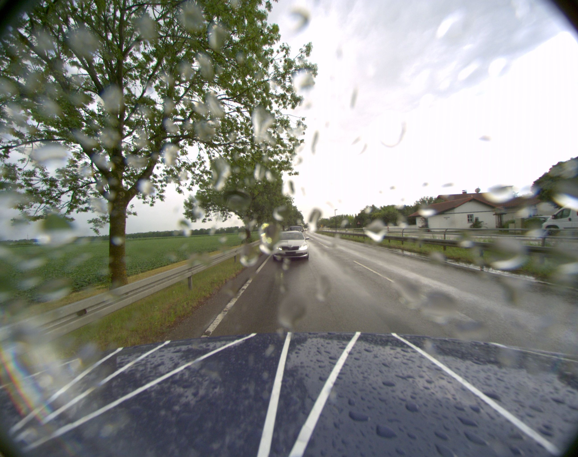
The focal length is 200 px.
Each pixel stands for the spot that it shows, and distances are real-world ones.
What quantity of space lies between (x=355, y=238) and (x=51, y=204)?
77.9ft

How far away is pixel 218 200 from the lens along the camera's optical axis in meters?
22.4

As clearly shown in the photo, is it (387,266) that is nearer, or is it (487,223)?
(387,266)

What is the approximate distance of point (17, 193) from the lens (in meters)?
6.87

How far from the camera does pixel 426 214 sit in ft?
105

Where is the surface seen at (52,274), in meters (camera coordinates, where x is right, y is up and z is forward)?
(-17.86, -3.26, 15.23)

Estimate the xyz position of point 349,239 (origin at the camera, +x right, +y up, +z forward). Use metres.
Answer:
(7.33, -1.07, 25.06)

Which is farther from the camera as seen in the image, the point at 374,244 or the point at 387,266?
the point at 374,244

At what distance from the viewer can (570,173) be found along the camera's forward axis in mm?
16639

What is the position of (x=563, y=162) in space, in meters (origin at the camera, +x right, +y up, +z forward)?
(23.57, 5.85, 17.51)

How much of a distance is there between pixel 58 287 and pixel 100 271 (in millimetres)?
4528

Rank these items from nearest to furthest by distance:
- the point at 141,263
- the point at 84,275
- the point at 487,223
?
the point at 84,275
the point at 141,263
the point at 487,223

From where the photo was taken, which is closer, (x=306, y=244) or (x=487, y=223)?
(x=306, y=244)

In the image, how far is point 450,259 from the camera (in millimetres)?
9058

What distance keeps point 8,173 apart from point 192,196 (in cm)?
1812

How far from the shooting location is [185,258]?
21.8 meters

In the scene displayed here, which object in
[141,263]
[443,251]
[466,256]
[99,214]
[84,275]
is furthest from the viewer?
[141,263]

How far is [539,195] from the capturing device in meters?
18.9

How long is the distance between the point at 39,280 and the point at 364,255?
19841 mm

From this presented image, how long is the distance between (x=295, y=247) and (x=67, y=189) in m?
9.98

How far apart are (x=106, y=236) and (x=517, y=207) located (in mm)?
48310

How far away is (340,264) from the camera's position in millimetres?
8924

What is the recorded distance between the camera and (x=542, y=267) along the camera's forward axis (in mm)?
6182
